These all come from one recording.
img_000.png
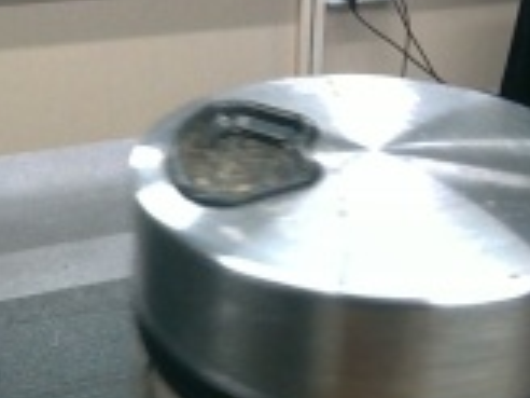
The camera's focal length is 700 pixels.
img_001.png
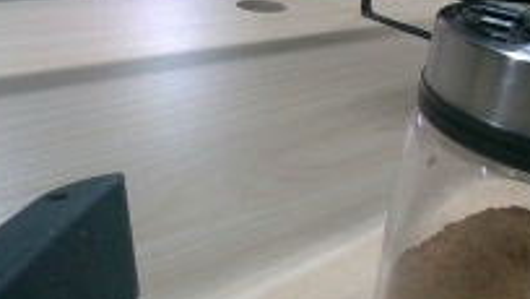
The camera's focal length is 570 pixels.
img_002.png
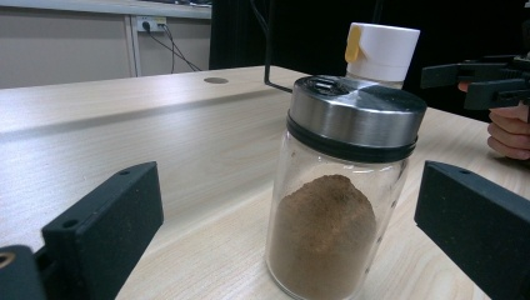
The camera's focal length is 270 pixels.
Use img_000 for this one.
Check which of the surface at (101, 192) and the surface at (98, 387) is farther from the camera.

My answer is the surface at (101, 192).

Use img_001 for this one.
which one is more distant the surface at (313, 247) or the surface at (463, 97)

The surface at (313, 247) is deeper.

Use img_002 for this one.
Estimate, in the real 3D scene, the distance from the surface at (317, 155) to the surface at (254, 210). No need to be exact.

About 0.1 m apart.

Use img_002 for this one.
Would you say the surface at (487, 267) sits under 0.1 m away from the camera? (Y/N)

Y

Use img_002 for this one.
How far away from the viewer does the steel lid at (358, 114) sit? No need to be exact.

Maybe 0.1 m.

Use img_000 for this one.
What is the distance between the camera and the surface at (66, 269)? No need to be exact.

It's 1.6 m away.

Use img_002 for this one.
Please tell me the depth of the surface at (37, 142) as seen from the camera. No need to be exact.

I'd estimate 0.3 m.

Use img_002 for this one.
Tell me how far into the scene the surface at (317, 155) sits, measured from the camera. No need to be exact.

Roughly 0.1 m from the viewpoint.

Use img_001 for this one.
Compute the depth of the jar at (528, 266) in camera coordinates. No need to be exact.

It's roughly 0.1 m from the lens.

